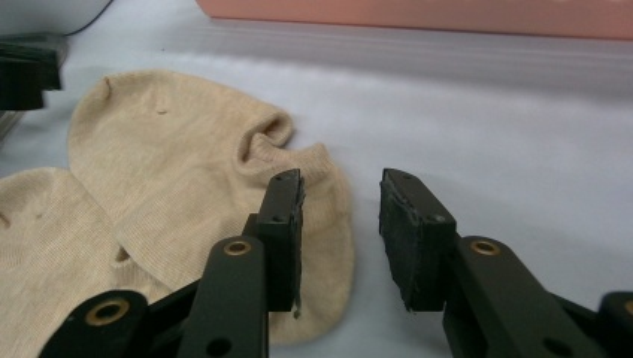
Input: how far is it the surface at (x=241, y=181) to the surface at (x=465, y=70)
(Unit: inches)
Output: approx. 4.0 in
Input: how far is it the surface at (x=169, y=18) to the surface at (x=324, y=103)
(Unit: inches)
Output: approx. 6.3 in
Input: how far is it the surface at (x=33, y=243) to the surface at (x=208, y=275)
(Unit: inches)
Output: approx. 5.3 in
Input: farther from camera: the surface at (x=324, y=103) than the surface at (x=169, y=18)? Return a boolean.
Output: false
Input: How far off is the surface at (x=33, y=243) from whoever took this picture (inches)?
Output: approx. 5.7 in
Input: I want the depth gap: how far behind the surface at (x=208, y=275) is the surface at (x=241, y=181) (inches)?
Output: approx. 2.2 in
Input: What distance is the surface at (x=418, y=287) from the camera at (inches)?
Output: approx. 2.7 in
